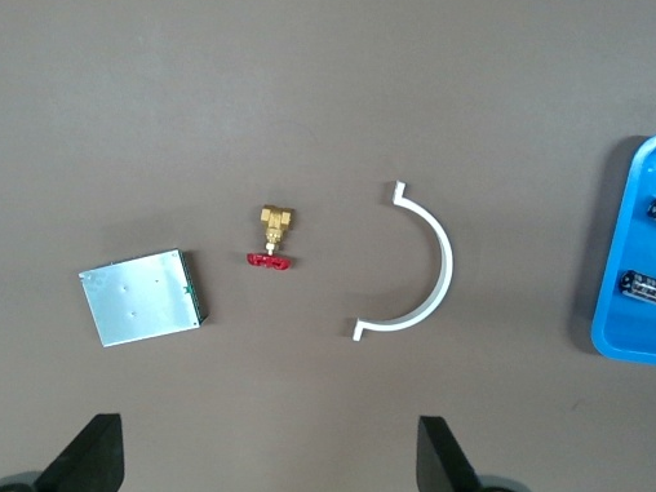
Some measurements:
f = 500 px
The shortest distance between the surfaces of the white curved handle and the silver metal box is 18cm.
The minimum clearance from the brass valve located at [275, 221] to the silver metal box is 10cm.
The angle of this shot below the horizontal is 80 deg.
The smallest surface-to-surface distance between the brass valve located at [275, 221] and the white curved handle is 11cm.
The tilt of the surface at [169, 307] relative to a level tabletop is 1 deg.
